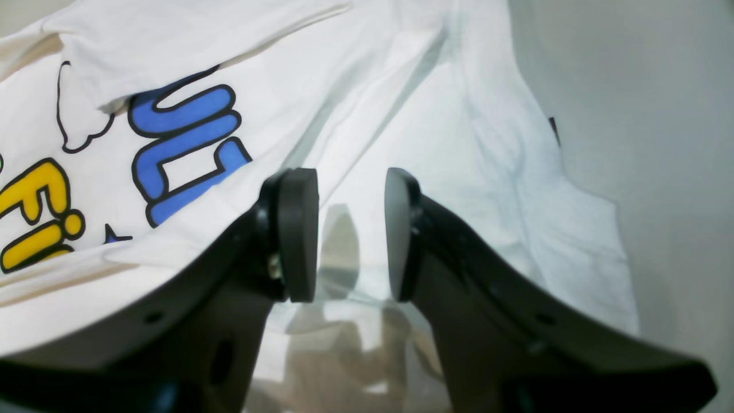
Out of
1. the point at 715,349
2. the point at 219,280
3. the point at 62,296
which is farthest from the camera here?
the point at 62,296

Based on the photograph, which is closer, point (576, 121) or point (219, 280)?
point (219, 280)

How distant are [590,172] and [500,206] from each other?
42 mm

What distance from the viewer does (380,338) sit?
14.1 centimetres

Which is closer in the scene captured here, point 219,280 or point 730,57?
point 219,280

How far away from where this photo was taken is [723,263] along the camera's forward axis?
0.13 meters

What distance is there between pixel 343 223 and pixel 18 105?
226mm

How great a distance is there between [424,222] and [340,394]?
10.2cm

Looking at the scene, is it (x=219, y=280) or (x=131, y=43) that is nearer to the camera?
(x=219, y=280)

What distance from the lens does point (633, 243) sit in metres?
0.13

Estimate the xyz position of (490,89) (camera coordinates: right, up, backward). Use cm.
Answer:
(5.9, 5.6, -15.0)

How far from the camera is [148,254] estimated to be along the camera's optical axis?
15.8 cm

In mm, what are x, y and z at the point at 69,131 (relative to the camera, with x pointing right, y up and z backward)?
(-179, 45, -186)

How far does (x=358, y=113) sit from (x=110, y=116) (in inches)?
5.85

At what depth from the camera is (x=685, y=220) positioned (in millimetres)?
130

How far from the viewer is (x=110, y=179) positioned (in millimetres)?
176

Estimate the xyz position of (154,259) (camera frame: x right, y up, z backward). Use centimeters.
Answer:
(-10.7, -2.6, -15.7)

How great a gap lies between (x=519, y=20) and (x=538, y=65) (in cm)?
2.5

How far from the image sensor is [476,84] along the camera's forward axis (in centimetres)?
15.2

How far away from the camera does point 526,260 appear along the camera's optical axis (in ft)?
0.43

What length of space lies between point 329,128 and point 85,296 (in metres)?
0.16

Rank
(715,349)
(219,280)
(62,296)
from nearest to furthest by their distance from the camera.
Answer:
(219,280)
(715,349)
(62,296)

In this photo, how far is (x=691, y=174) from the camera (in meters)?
0.13
